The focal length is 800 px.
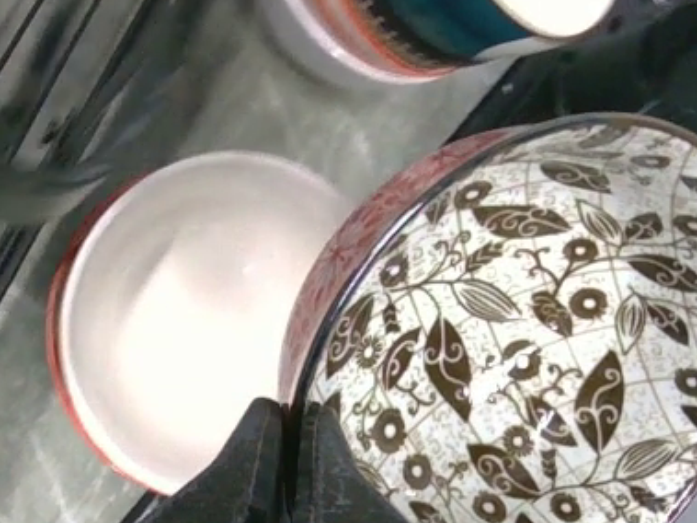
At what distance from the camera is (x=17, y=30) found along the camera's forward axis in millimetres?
309

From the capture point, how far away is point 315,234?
285 millimetres

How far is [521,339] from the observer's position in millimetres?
205

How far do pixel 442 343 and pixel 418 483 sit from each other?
0.036 m

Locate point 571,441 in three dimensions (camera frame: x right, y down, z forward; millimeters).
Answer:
(57, 46, 201)

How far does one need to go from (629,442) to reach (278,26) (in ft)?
0.739

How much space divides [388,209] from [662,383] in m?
0.092

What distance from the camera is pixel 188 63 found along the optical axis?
0.346m

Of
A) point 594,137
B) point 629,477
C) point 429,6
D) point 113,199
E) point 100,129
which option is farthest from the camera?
point 100,129

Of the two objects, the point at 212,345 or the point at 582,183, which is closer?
the point at 582,183

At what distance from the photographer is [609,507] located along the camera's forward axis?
0.635 ft

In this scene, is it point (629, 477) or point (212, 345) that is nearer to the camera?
point (629, 477)

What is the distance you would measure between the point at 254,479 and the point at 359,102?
0.308 m

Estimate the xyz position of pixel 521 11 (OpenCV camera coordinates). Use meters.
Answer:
(0.056, -0.081, 0.267)

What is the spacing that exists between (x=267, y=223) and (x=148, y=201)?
48 mm

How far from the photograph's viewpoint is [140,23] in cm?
33.7

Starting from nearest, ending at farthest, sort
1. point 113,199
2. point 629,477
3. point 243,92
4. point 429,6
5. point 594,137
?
1. point 594,137
2. point 629,477
3. point 113,199
4. point 429,6
5. point 243,92

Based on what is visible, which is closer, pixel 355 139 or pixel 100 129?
pixel 100 129

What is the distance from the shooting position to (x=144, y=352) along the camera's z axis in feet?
0.854

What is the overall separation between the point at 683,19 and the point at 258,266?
0.211m

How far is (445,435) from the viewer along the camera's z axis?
204 mm

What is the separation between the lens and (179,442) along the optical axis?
10.15 inches

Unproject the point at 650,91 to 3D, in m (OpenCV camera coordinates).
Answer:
(0.139, -0.078, 0.376)
